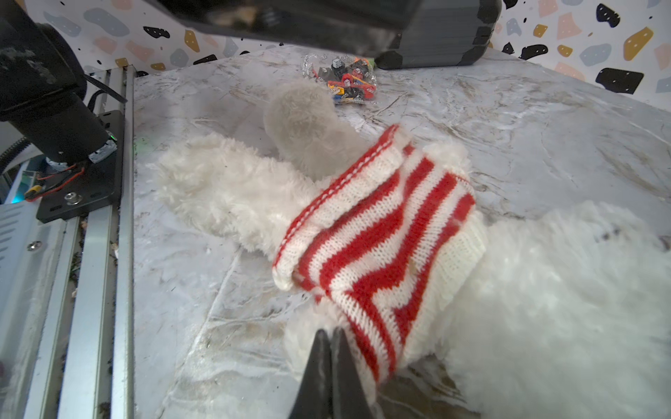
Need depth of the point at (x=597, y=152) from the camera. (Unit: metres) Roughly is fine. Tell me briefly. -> Estimated at 0.29m.
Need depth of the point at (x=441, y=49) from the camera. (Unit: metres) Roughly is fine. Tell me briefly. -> Estimated at 0.43m.
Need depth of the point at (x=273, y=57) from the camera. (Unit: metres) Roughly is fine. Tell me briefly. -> Estimated at 0.52m.
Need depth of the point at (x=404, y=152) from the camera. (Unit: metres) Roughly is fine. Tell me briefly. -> Estimated at 0.14m.
